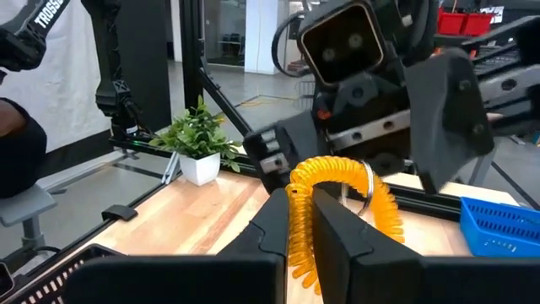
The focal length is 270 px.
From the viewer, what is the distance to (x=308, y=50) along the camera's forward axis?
7.06 inches

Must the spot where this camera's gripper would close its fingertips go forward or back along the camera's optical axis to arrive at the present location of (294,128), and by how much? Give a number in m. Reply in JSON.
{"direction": "forward", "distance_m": 0.070}

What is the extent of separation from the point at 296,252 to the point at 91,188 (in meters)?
2.425

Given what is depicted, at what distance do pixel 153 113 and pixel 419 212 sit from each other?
272.8cm

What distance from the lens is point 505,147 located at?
333.4cm

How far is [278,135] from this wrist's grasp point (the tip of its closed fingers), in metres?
0.085

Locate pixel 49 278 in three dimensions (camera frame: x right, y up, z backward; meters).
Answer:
(-0.253, -0.143, -0.308)

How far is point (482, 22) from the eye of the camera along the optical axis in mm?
1733

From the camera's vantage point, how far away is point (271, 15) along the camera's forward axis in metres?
4.760

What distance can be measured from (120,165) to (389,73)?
2.694 metres

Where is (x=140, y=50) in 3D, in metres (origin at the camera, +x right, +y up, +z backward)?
(-1.200, 0.945, -2.485)

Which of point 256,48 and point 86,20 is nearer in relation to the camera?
point 86,20

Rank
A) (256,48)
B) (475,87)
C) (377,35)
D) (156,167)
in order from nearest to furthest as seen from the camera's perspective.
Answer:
(475,87)
(377,35)
(156,167)
(256,48)

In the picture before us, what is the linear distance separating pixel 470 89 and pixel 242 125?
1.660ft

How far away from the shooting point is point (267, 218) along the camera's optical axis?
0.256 feet

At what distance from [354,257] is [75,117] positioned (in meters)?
2.710

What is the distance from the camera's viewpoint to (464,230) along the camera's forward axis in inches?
19.07

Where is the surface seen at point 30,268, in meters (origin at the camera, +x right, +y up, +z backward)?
(-0.329, -0.157, -0.369)

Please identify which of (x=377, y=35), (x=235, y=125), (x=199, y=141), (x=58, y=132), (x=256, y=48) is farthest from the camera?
(x=256, y=48)

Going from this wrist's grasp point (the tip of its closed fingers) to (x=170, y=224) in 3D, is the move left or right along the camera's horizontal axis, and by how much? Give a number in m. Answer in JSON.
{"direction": "left", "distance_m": 0.188}

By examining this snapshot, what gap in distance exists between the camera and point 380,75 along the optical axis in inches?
6.96

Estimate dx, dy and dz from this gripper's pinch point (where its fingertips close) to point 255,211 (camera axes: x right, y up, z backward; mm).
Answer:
(-41, -94, -419)

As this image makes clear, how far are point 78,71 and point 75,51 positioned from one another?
0.481ft

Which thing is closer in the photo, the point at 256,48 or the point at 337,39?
the point at 337,39

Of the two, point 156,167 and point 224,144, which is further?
point 156,167

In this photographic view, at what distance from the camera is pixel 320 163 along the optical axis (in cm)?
11.1

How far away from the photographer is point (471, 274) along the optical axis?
0.034m
